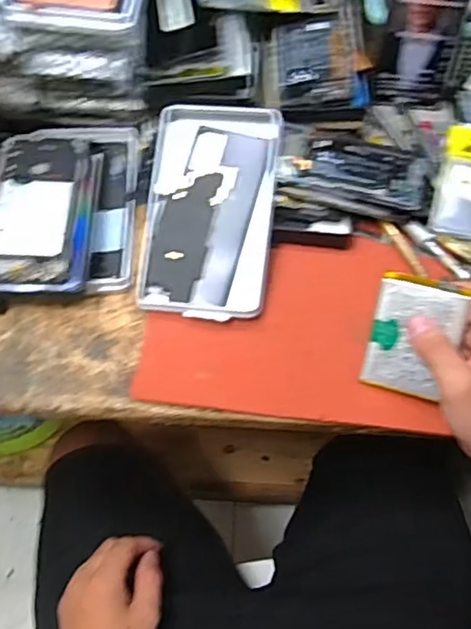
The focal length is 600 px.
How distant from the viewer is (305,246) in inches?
21.37

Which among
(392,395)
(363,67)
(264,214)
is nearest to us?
(392,395)

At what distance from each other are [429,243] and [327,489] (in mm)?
293

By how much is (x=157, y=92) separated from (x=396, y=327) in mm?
311

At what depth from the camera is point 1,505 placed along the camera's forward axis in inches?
42.60

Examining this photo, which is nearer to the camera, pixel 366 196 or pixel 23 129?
pixel 366 196

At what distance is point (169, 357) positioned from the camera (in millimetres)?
487

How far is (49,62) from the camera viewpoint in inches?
21.20

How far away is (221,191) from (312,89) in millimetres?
138

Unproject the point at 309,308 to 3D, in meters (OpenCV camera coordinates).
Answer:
(0.062, -0.004, 0.509)

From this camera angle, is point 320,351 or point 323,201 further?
point 323,201

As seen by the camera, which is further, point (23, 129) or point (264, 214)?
point (23, 129)

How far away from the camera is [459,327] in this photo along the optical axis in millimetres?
429

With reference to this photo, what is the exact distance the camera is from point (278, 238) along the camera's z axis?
54.3 centimetres

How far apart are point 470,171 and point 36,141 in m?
0.39

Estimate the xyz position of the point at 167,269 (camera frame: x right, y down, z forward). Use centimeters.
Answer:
(-5.6, -3.6, 51.1)

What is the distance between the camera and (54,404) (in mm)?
469

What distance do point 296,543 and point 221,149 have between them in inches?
16.20

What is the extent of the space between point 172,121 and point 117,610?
423 millimetres

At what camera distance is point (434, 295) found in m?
0.43

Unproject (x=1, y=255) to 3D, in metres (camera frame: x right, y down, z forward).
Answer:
(-0.189, -0.046, 0.503)

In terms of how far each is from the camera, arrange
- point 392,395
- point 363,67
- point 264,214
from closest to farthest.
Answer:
point 392,395
point 264,214
point 363,67

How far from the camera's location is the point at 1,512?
1076mm
